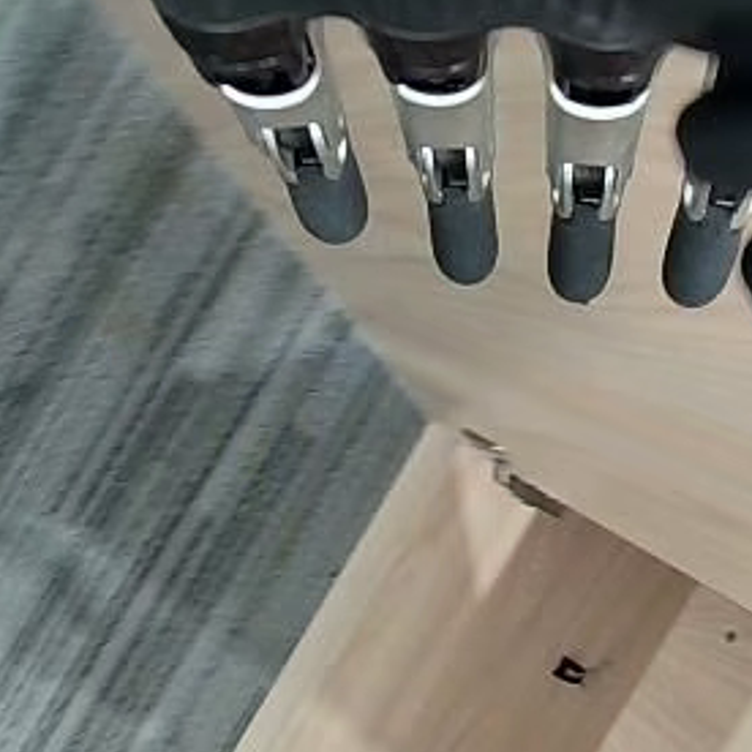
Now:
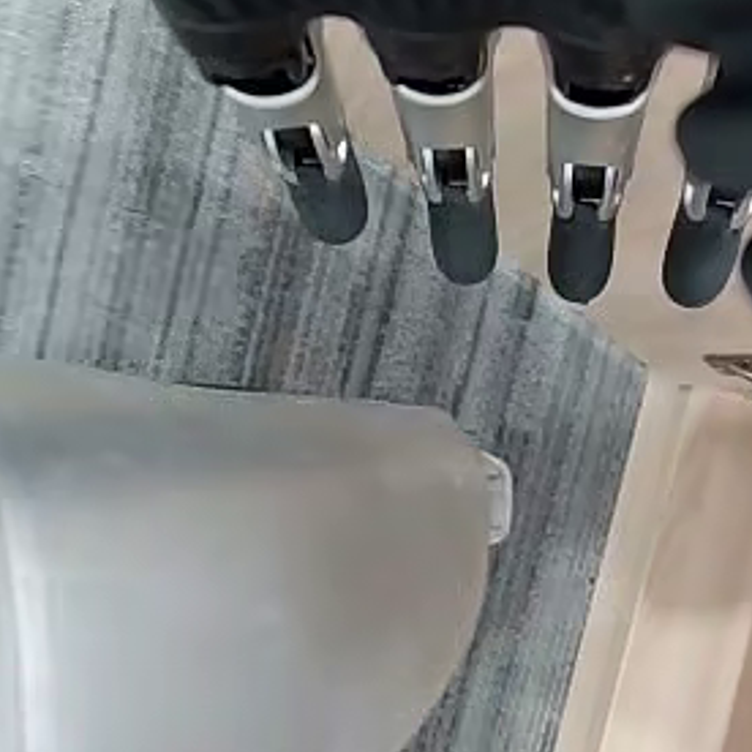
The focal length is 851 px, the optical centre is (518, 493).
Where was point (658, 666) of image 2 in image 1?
[363, 663]
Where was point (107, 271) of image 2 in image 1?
out of view
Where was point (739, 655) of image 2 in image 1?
[434, 669]
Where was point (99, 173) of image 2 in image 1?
out of view
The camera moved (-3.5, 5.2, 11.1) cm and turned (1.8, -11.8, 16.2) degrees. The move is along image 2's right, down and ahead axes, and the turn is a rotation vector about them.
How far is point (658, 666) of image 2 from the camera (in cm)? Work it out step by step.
Same point in image 1: (363, 663)
Lens distortion: small
With the camera's turn undone = (363, 663) rotated by (-1.8, 11.8, -16.2) degrees = (594, 701)
Disparity in x = 594 - 658 = -64 px
Pixels from centre = 594 - 518 = 76 px
Depth = (focal length * move right - pixels from centre * move ahead) / disparity = (851 * (-3.5) - 76 * 11.1) / (-64) = (-2978.5 - 843.6) / (-64) = -3822.1 / (-64) = 59.7 cm
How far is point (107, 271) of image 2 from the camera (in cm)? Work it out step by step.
Same point in image 1: out of view, so can't triangulate
Depth by eye: about 50.5 cm
